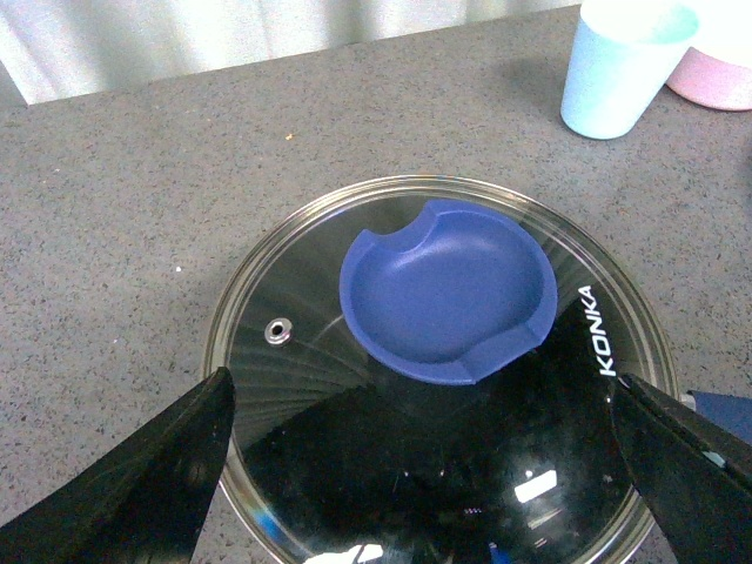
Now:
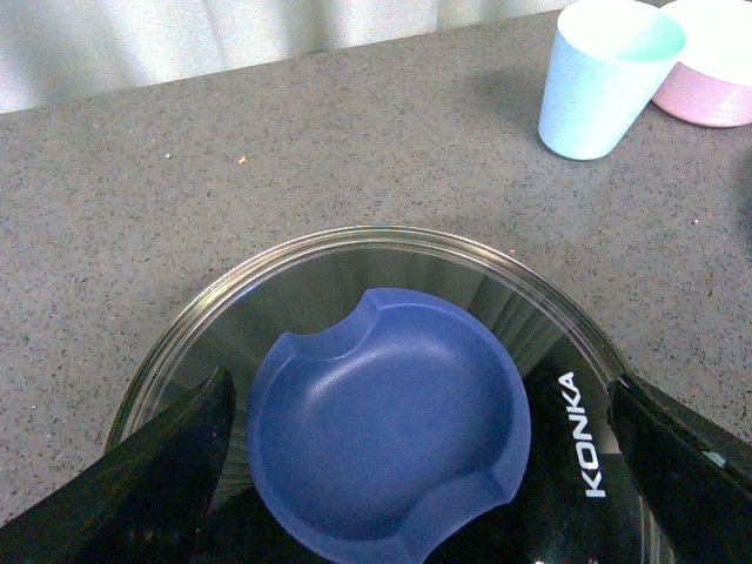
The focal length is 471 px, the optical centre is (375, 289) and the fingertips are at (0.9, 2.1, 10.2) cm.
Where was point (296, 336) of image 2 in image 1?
[373, 234]
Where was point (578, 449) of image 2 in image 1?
[594, 340]
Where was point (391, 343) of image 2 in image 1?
[445, 241]
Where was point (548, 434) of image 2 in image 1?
[568, 329]
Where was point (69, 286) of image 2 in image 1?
[140, 242]
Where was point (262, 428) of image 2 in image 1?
[352, 297]
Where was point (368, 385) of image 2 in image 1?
[428, 270]
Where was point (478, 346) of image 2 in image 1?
[515, 241]
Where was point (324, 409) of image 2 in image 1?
[395, 285]
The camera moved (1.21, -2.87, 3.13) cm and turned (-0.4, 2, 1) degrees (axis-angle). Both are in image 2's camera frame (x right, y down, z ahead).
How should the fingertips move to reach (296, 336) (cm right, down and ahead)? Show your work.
Match in image 1: (373, 234)
Lens distortion: small
With the camera's turn undone = (373, 234) rotated by (0.4, -2, -1) degrees = (356, 231)
Shift in y = 231 − 336 = -105 px
Pixels from centre = 231 − 289 = -58 px
Depth = (focal length × move down − pixels from centre × move ahead) / shift = (471 × (-2.87) − (-58) × 3.13) / (-105) = (-1351.77 − (-181.54)) / (-105) = -1170.23 / (-105) = 11.1 cm
Right of the camera = (x − centre x) × depth / focal length = (296 − 375) × 11.1 / 471 = -1.9 cm
Down from the camera = (y − centre y) × depth / focal length = (336 − 289) × 11.1 / 471 = 1.1 cm
From the fingertips = (right, down, depth) − fingertips = (-1.9, 1.1, 11.1) − (0.9, 2.1, 10.2) = (-2.8, -1.0, 0.9) cm
Between the fingers? maybe
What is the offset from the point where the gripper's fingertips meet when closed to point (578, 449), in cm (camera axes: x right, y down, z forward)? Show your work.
Match in image 1: (594, 340)
Lens distortion: small
With the camera's turn undone = (594, 340) rotated by (0.4, -2, -1) degrees = (575, 332)
Shift in y = 332 − 449 = -117 px
Pixels from centre = 332 − 289 = 43 px
Depth = (focal length × move down − pixels from centre × move ahead) / shift = (471 × (-2.87) − 43 × 3.13) / (-117) = (-1351.77 − 134.59) / (-117) = -1486.36 / (-117) = 12.7 cm
Right of the camera = (x − centre x) × depth / focal length = (578 − 375) × 12.7 / 471 = 5.5 cm
Down from the camera = (y − centre y) × depth / focal length = (449 − 289) × 12.7 / 471 = 4.3 cm
From the fingertips = (right, down, depth) − fingertips = (5.5, 4.3, 12.7) − (0.9, 2.1, 10.2) = (4.6, 2.2, 2.5) cm
Between the fingers? no
